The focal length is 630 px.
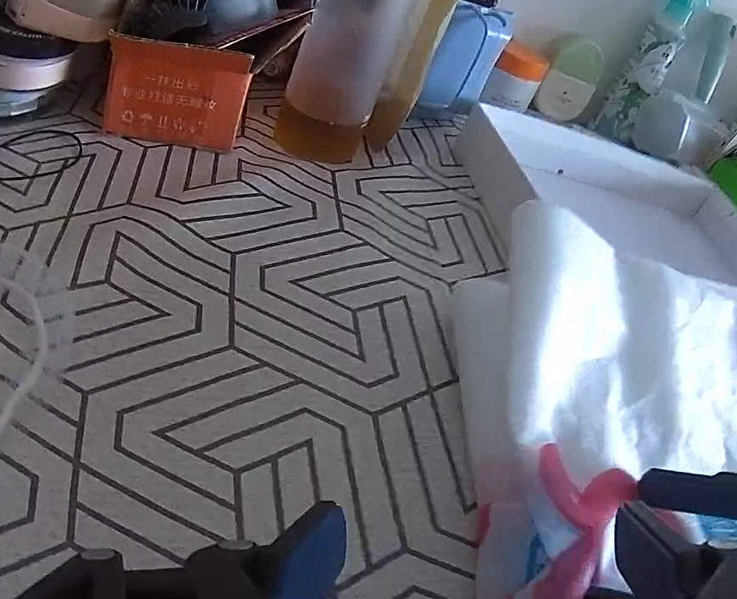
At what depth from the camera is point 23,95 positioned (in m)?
0.31

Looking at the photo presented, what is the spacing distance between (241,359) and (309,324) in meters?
0.04

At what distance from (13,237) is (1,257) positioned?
0.050 ft

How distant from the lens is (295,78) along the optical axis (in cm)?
36.5

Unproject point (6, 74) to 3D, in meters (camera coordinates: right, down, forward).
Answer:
(-0.202, -0.126, 0.290)

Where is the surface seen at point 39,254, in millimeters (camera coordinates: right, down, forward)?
(-147, -23, 254)

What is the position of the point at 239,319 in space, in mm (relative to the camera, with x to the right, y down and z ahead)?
(-55, 8, 265)

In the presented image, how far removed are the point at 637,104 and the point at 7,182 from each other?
56.0cm

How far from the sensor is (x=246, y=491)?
0.673 ft

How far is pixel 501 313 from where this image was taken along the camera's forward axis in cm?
29.9

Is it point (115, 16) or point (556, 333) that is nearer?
point (556, 333)

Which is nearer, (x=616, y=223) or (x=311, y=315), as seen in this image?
(x=311, y=315)

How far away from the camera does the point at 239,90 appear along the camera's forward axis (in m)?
0.33

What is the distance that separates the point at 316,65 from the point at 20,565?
298 mm

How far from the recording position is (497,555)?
206 millimetres

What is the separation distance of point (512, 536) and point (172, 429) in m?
0.13

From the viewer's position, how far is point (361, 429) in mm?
242

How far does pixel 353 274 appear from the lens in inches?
12.29

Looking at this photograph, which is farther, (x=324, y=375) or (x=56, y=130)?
(x=56, y=130)

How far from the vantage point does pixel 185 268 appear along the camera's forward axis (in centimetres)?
27.9

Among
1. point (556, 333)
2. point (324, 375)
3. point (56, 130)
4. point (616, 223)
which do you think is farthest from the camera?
point (616, 223)

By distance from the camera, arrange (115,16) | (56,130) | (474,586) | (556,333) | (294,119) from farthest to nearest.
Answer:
(294,119)
(56,130)
(115,16)
(556,333)
(474,586)

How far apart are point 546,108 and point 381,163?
0.28 meters
